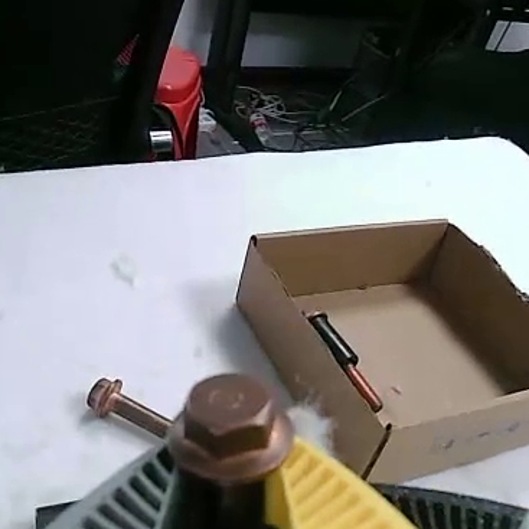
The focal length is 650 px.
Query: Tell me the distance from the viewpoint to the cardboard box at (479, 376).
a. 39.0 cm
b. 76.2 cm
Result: a
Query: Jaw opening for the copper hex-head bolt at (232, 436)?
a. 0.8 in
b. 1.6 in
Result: a
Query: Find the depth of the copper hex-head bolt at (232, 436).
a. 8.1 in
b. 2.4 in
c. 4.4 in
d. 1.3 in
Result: c
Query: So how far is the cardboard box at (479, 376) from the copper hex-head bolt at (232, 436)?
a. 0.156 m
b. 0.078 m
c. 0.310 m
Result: c
